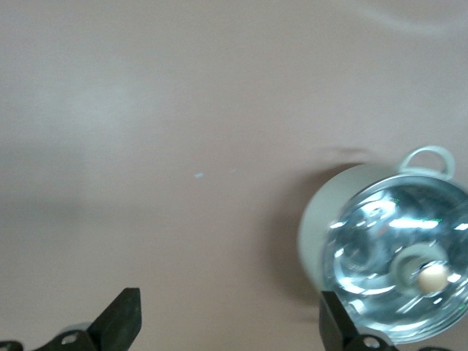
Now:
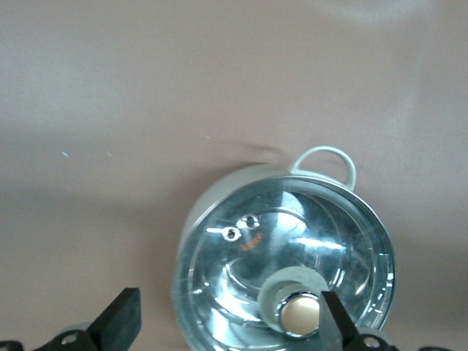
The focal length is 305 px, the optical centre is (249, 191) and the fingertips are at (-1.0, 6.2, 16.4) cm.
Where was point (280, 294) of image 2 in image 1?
[409, 266]
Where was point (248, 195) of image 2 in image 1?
[370, 192]
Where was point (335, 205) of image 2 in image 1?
[440, 194]
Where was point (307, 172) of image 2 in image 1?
[414, 170]
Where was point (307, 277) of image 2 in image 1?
[427, 251]
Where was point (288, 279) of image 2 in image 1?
[414, 254]
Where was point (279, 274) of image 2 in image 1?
[405, 251]
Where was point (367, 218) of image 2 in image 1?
out of view
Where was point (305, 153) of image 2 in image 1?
[410, 155]
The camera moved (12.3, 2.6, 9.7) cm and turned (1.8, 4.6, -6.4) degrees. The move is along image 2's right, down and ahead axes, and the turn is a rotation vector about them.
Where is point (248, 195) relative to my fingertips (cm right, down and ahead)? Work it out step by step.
In image 1: (370, 192)
Lens distortion: small
With the camera's turn undone = (370, 192) rotated by (-1.8, -4.6, 6.4) degrees = (341, 213)
Shift in x = 341 − 248 = 93 px
Pixels from centre = 341 − 249 = 92 px
Depth = (focal length × move right − pixels from centre × move ahead) ÷ shift = (305 × 12.3 − 92 × 9.7) ÷ 93 = (3751.5 − 892.4) ÷ 93 = 2859.1 ÷ 93 = 30.7 cm
Right of the camera = (x − centre x) × depth ÷ focal length = (248 − 249) × 30.7 ÷ 305 = -0.1 cm
Down from the camera = (y − centre y) × depth ÷ focal length = (195 − 191) × 30.7 ÷ 305 = 0.4 cm
From the fingertips = (right, down, depth) − fingertips = (-0.1, 0.4, 30.7) − (-1.0, 6.2, 16.4) = (0.9, -5.8, 14.3) cm
Would the fingertips close on that exact spot? no
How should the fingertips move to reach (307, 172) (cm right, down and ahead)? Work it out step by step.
In image 1: (414, 170)
Lens distortion: small
With the camera's turn undone = (414, 170) rotated by (-1.8, -4.6, 6.4) degrees = (384, 197)
Shift in x = 384 − 307 = 77 px
Pixels from centre = 384 − 249 = 135 px
Depth = (focal length × move right − pixels from centre × move ahead) ÷ shift = (305 × 12.3 − 135 × 9.7) ÷ 77 = (3751.5 − 1309.5) ÷ 77 = 2442 ÷ 77 = 31.7 cm
Right of the camera = (x − centre x) × depth ÷ focal length = (307 − 249) × 31.7 ÷ 305 = 6.0 cm
Down from the camera = (y − centre y) × depth ÷ focal length = (172 − 191) × 31.7 ÷ 305 = -2.0 cm
From the fingertips = (right, down, depth) − fingertips = (6.0, -2.0, 31.7) − (-1.0, 6.2, 16.4) = (7.0, -8.2, 15.3) cm
Would the fingertips close on that exact spot? no
